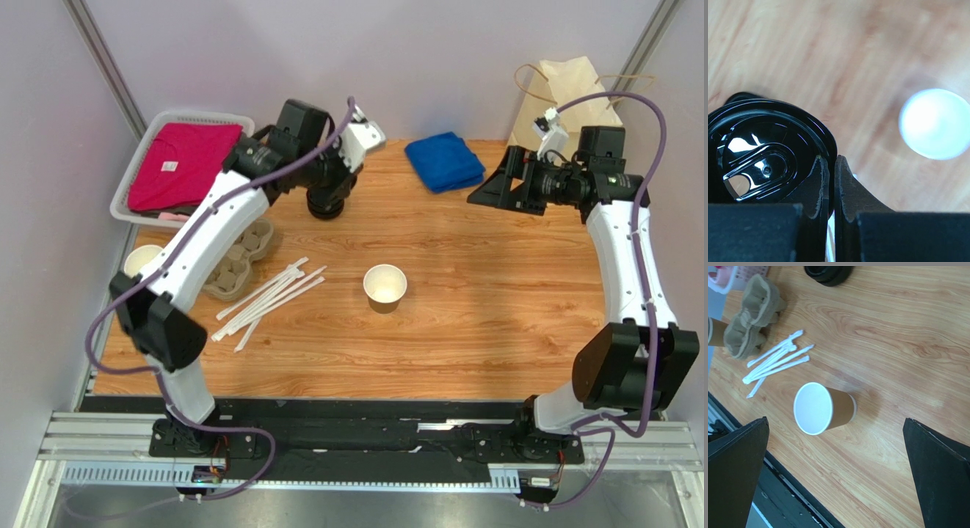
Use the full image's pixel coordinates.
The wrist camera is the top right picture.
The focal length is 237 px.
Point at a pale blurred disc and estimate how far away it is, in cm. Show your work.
Pixel: (937, 124)
Edges: (925, 156), (950, 91)
Span in pixels = sqrt((950 - 925)^2 + (156 - 91)^2) = 70 px
Actual span: about 8.8 cm
Distance = focal length * actual span / span in pixels = 237 * 8.8 / 70 = 29.8 cm
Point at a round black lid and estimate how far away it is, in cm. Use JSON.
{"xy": [756, 158], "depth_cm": 15.0}
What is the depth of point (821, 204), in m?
0.078
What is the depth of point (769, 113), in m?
0.144
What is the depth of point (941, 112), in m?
0.302
